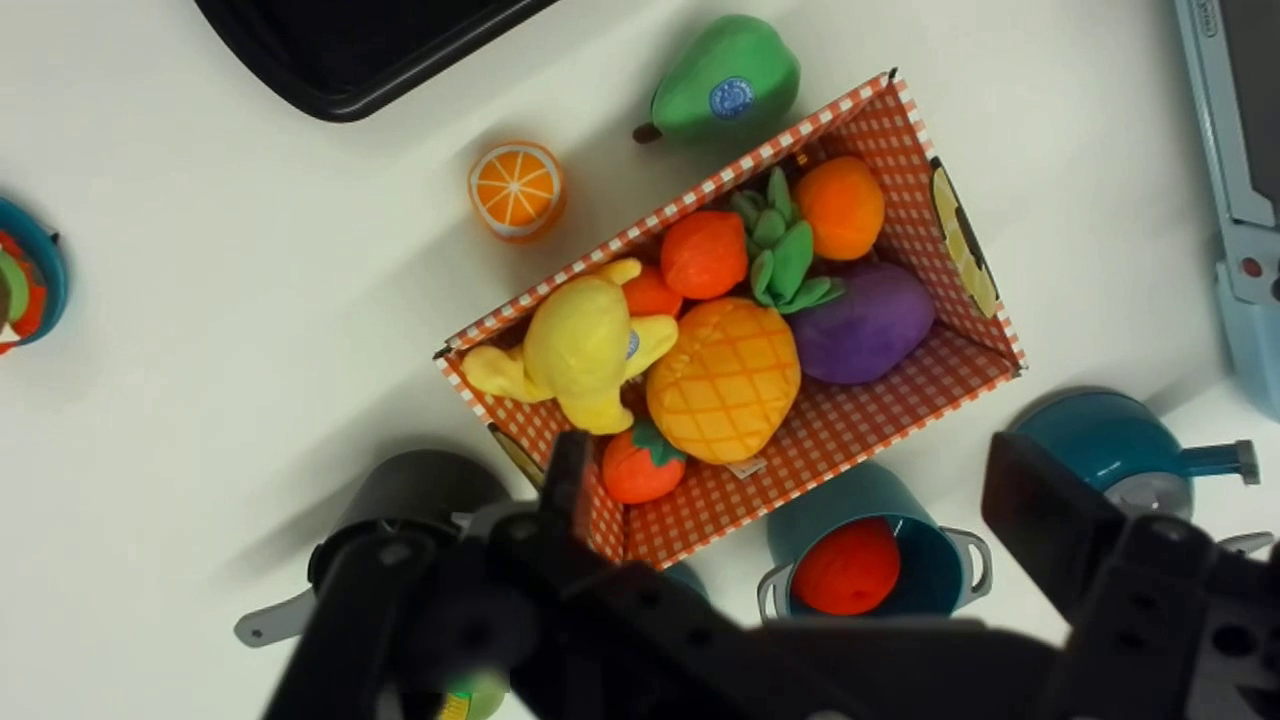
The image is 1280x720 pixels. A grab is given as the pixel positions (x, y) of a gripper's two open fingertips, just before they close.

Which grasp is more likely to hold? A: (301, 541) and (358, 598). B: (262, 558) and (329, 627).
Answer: B

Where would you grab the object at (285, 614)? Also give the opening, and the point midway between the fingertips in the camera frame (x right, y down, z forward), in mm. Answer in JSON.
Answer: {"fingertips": [[269, 573], [310, 621]], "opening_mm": 45, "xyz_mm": [-235, 158, 489]}

